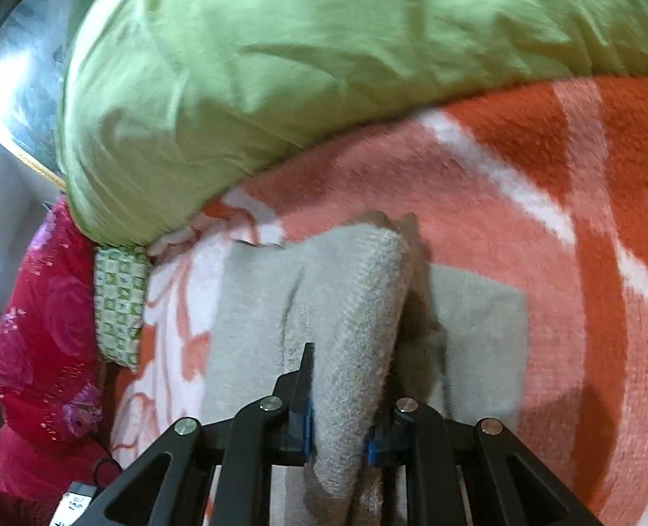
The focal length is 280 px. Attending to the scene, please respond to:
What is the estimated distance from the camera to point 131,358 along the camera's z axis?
0.57 meters

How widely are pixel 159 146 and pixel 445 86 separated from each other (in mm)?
255

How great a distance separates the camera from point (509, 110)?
11.3 centimetres

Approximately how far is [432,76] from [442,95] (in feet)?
0.05

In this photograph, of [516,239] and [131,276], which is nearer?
[516,239]

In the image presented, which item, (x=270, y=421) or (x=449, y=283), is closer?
(x=270, y=421)

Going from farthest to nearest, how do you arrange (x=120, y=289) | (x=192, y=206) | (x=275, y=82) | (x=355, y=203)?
(x=120, y=289)
(x=192, y=206)
(x=355, y=203)
(x=275, y=82)

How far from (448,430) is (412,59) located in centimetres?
17.2

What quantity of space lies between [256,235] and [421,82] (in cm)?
21.4

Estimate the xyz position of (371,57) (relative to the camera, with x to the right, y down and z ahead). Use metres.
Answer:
(0.024, -0.116, 0.126)

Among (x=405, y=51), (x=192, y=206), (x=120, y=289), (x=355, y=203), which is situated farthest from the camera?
(x=120, y=289)

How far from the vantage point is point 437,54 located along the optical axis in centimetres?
11.3

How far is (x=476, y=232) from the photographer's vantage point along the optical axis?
0.14 metres

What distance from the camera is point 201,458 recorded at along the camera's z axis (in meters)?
0.06

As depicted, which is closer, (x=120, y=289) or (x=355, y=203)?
(x=355, y=203)

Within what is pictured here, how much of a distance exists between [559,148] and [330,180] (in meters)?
0.16

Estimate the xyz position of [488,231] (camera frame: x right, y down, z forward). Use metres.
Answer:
(0.088, -0.019, 0.132)

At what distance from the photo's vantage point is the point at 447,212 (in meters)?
0.15

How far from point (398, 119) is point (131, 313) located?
0.72 metres

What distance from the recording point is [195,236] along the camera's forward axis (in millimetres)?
406

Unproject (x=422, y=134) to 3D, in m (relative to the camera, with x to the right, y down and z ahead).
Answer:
(0.058, -0.079, 0.153)

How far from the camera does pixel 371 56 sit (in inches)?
4.94

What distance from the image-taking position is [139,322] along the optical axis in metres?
0.59
